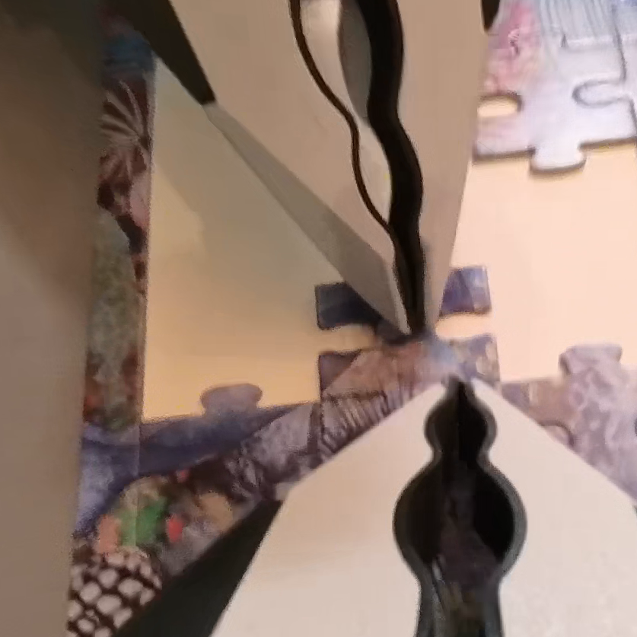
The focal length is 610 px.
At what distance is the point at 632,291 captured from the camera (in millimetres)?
155

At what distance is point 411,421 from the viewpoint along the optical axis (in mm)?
113

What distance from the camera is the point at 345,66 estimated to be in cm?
18.6

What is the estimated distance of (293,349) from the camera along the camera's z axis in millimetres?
172

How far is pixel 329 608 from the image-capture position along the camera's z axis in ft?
0.241

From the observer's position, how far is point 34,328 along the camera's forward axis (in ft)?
0.641

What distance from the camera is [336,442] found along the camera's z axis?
155mm

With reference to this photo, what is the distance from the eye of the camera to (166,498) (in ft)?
0.528
